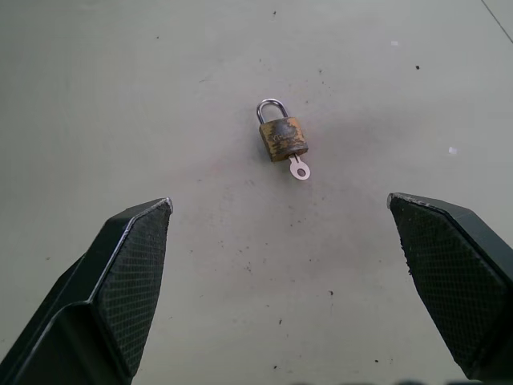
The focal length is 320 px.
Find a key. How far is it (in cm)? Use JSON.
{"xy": [298, 168], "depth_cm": 19.4}
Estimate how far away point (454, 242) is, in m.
0.070
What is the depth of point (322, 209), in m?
0.186
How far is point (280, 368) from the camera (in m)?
0.145
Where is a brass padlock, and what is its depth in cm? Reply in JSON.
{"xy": [281, 138], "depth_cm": 19.4}
